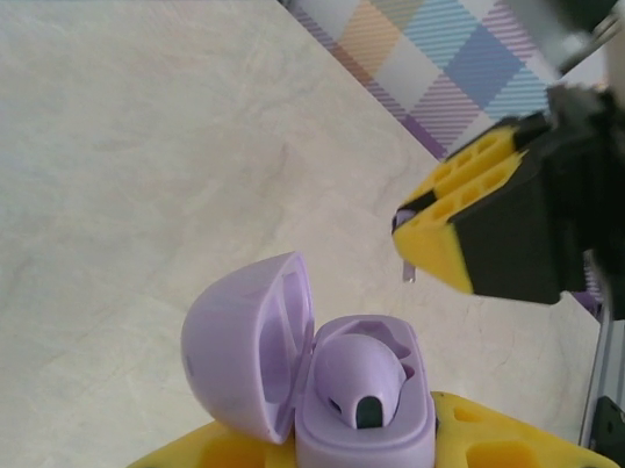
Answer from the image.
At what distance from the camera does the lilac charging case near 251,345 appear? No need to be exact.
Approximately 2 in
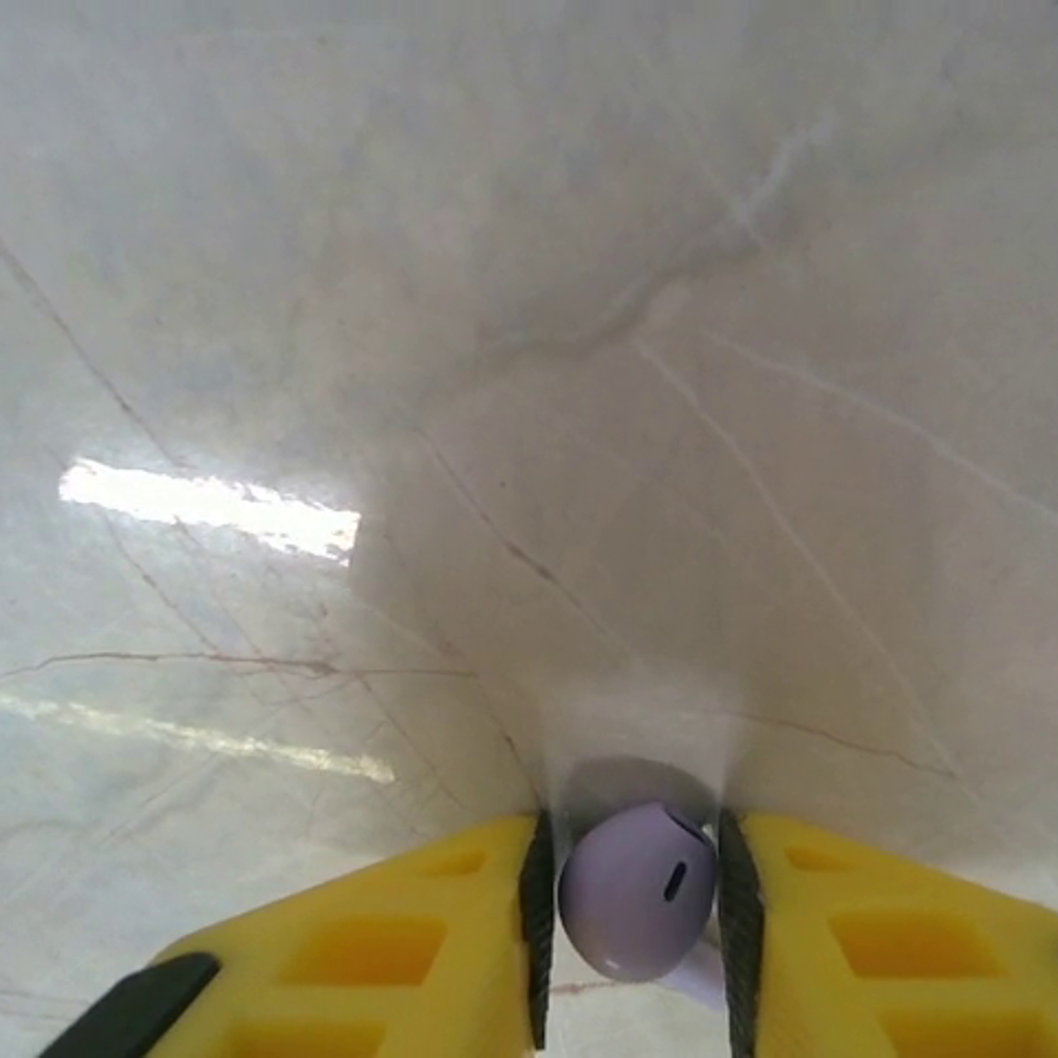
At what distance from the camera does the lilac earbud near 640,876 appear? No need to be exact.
Approximately 3 in
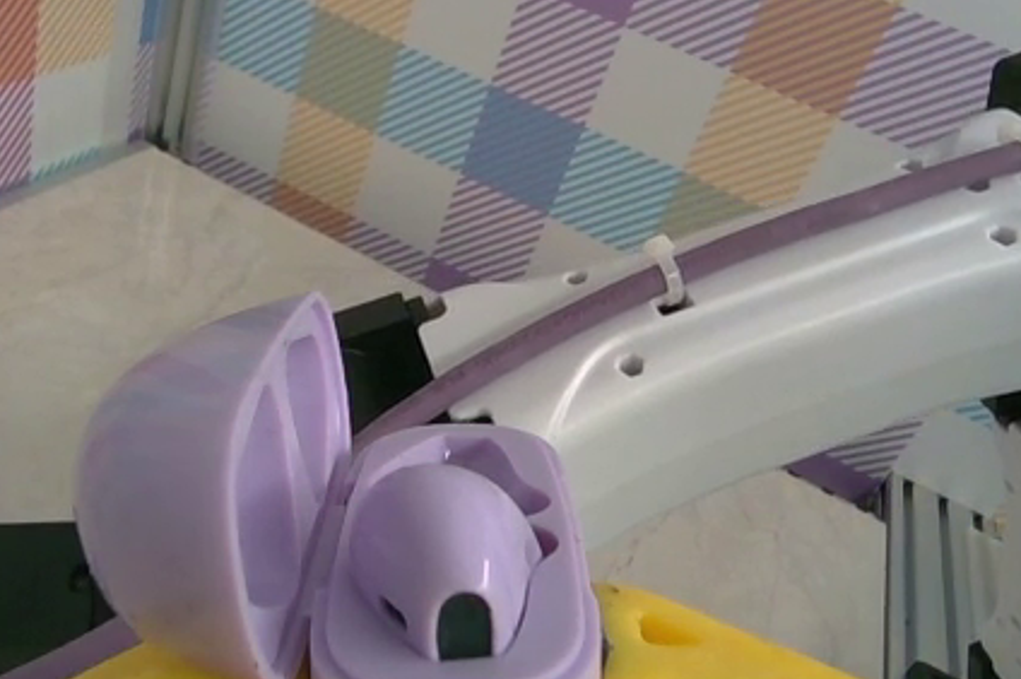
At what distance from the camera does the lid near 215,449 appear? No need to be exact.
Approximately 2 in
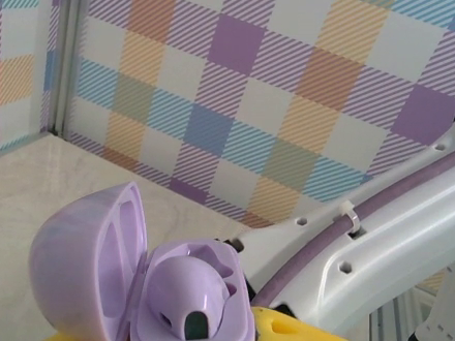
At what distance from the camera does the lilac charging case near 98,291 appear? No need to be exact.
Approximately 2 in
